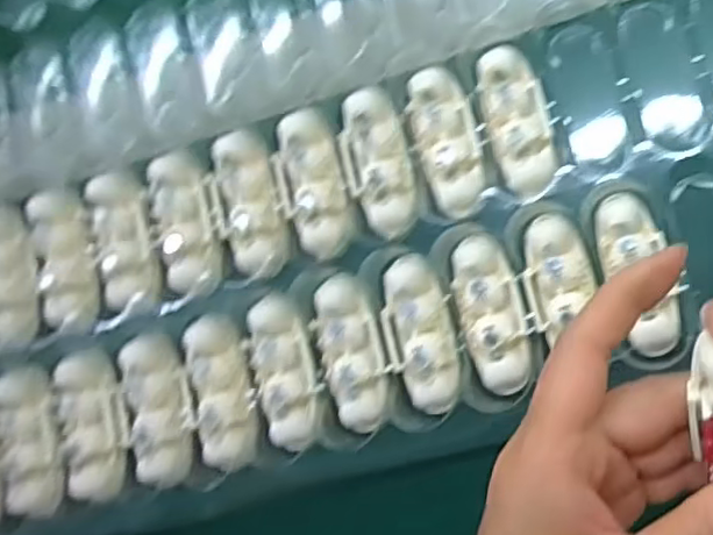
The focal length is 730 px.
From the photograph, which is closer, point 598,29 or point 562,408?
point 562,408

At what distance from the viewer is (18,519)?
367mm

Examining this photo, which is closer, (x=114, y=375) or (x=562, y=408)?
(x=562, y=408)

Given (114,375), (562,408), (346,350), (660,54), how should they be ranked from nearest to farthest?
1. (562,408)
2. (660,54)
3. (346,350)
4. (114,375)

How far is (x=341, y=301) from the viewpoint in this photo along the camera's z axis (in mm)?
321

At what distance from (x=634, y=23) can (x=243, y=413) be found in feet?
0.761

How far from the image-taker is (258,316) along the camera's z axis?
331 millimetres

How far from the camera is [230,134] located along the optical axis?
344 millimetres

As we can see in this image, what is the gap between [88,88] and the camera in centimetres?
38.7

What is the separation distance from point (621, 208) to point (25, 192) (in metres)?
0.265

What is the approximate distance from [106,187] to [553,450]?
9.74 inches

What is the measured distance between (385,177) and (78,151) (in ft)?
0.482

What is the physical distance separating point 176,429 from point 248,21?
0.184 metres

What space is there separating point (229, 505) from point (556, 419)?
0.185m

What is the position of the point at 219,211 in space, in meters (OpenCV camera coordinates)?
(-0.056, -0.025, 0.345)

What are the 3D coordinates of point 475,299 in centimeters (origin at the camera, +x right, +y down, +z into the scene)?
(4.9, 1.3, 29.1)

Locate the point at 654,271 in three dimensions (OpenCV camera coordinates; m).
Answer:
(0.089, 0.002, 0.204)

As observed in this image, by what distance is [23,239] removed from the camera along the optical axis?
378mm

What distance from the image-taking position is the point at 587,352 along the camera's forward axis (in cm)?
20.0

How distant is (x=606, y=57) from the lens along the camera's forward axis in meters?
0.281

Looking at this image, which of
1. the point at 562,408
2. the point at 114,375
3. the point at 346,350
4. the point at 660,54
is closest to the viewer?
the point at 562,408

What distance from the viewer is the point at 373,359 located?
1.025 ft

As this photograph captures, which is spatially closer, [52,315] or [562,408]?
[562,408]
